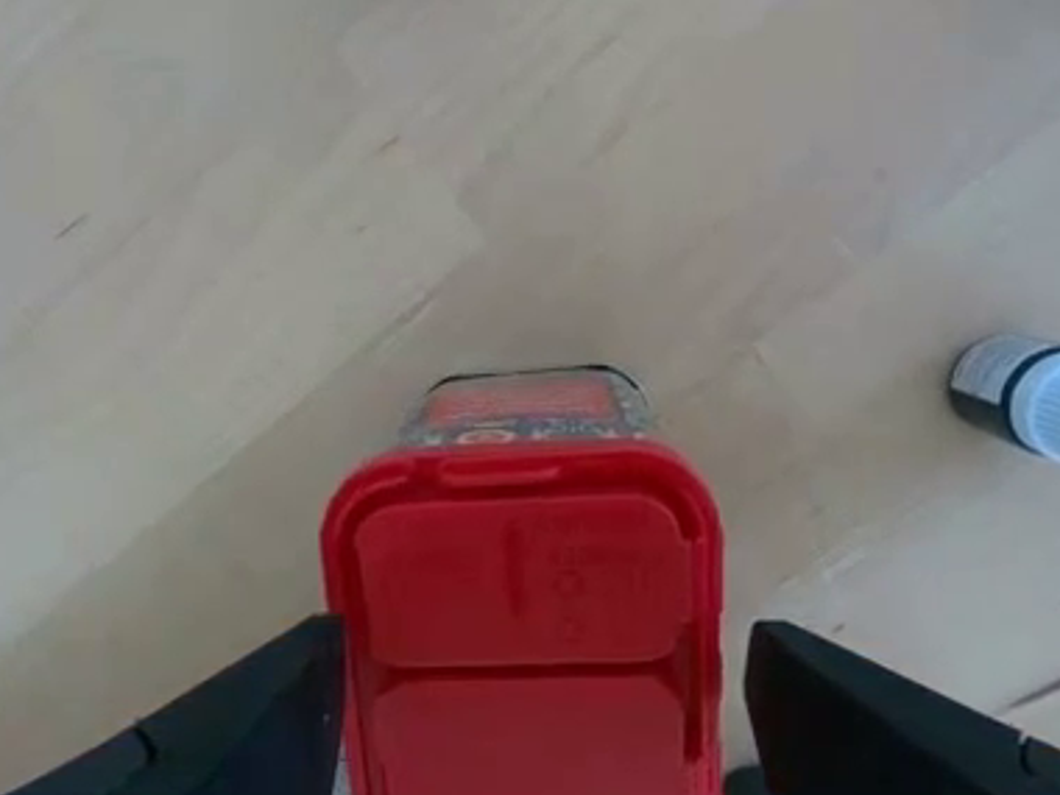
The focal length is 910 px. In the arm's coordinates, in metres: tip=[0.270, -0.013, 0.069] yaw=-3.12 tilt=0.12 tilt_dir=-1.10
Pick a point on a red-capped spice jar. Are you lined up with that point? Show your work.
Red-capped spice jar: at (523, 687)
Going straight down, the gripper lands at: (543, 657)
Error right in the picture: about -0.002 m
Error up in the picture: about -0.004 m
Picture right, in the arm's axes = (cos(yaw), sin(yaw)) = (cos(-3.12), sin(-3.12)) = (-1.000, -0.022)
Picture up, in the arm's axes = (-sin(yaw), cos(yaw)) = (0.022, -1.000)
Move = error right * picture right + error up * picture up = -0.002 * (-1.000, -0.022) + (-0.004) * (0.022, -1.000) = (0.002, 0.004) m
Goal = tip + move = (0.270, -0.013) + (0.002, 0.004) = (0.272, -0.009) m
Distance to move = sqrt(0.002^2 + 0.004^2) = 0.004 m
Lined up (within 0.02 m)? 0.004 < 0.02, so yes
